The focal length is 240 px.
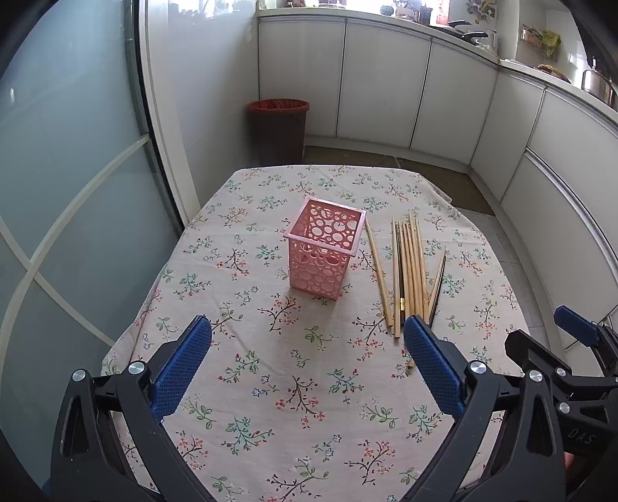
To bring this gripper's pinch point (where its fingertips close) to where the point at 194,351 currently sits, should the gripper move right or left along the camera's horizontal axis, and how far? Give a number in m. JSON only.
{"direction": "left", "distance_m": 0.048}

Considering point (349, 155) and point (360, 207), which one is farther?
point (349, 155)

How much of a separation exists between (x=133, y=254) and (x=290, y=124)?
79.6 cm

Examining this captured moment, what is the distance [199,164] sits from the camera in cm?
63.3

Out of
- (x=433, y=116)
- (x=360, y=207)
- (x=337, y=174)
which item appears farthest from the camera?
(x=433, y=116)

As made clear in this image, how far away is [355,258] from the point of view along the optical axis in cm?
36.5

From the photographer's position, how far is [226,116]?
73.0 cm

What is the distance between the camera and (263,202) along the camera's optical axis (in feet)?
1.48

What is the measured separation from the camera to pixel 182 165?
14.82 inches

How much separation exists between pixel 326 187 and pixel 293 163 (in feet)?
2.07

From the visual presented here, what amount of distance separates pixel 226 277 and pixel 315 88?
1.03 meters

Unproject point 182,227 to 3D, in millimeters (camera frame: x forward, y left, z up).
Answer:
(413, 245, 49)

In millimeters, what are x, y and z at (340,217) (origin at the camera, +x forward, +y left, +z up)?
(296, -39, 44)

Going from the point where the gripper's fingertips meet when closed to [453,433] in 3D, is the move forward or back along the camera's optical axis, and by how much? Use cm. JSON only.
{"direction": "back", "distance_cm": 9.1}

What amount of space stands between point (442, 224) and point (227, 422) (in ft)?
1.63

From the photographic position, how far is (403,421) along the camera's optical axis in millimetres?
205

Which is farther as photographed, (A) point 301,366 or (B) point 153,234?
(B) point 153,234

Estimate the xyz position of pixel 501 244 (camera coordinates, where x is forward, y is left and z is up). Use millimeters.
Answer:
(789, -839, 38)

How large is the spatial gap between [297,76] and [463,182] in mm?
1034

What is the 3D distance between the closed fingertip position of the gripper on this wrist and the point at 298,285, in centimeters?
18.6

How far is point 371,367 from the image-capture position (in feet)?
0.83

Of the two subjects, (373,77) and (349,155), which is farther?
(349,155)

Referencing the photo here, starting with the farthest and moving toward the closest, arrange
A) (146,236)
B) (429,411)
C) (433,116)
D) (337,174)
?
(433,116) > (337,174) > (146,236) > (429,411)

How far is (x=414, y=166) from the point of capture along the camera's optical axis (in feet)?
3.75

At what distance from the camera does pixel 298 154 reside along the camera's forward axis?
3.364 feet

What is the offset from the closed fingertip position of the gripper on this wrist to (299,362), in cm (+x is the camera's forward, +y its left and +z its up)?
(12.5, 1.0, -9.2)

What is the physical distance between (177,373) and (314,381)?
0.20 m
